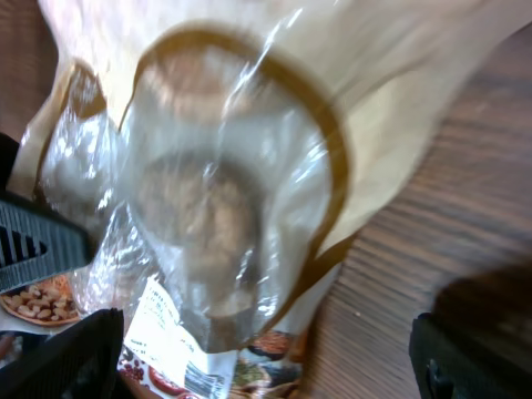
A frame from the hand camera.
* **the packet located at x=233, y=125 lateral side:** left
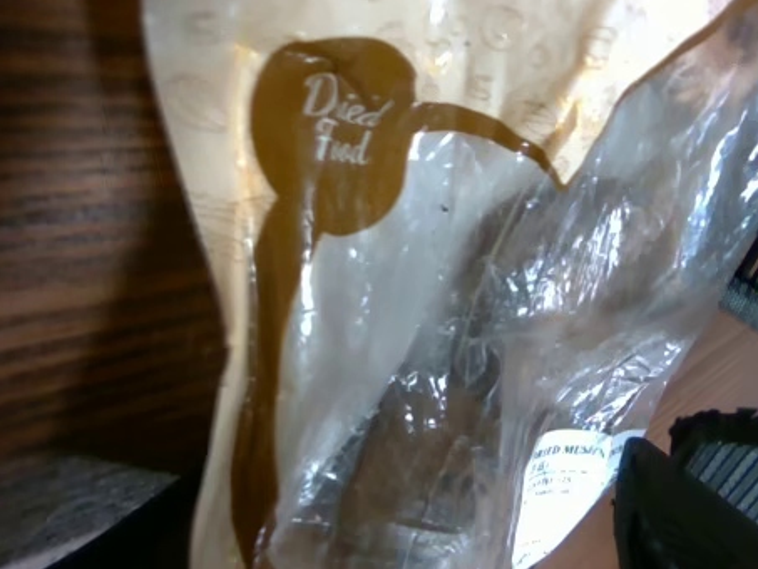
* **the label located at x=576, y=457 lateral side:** right
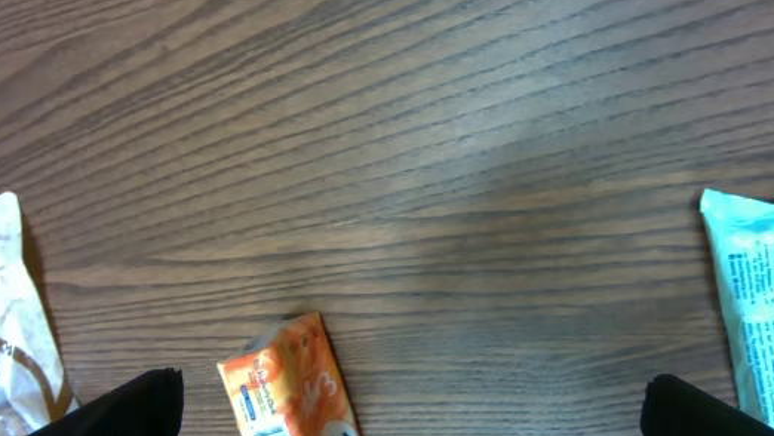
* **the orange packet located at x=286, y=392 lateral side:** left
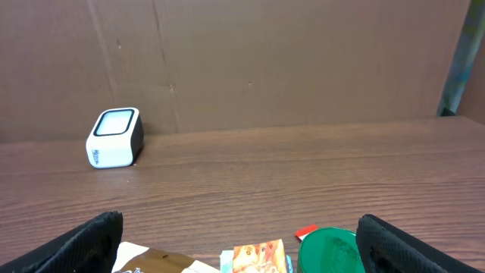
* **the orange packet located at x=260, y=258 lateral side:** right
